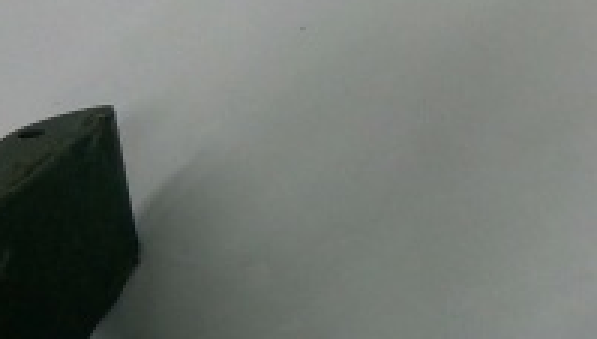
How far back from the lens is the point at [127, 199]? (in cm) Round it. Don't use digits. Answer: nine centimetres
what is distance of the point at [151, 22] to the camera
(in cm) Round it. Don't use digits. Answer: eleven centimetres
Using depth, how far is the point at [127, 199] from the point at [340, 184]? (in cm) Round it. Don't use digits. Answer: three centimetres
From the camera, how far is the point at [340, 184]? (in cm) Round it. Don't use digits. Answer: ten centimetres
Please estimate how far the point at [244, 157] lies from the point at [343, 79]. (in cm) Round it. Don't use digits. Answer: two centimetres
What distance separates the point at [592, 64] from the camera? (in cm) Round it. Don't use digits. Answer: ten centimetres
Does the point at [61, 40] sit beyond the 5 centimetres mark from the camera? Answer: yes
